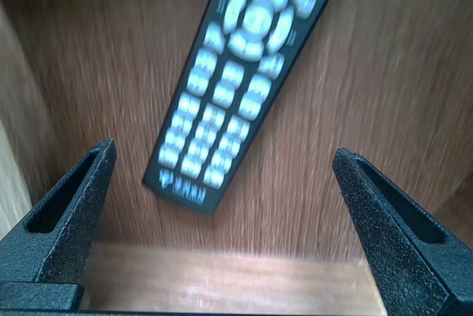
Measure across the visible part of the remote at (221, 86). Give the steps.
Real size ≈ 5.2 cm
Edges: (184, 66), (268, 111)
Size in the image = √((268 − 184)² + (111 − 66)²) = 95 px
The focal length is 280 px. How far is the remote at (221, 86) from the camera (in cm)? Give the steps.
Depth = focal length × real size ÷ size in the image = 280 × 5.2 ÷ 95 = 15.3 cm
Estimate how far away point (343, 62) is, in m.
0.152
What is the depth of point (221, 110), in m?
0.161
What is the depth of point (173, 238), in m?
0.227
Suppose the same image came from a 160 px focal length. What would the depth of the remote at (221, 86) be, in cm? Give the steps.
Depth = focal length × real size ÷ size in the image = 160 × 5.2 ÷ 95 = 8.8 cm
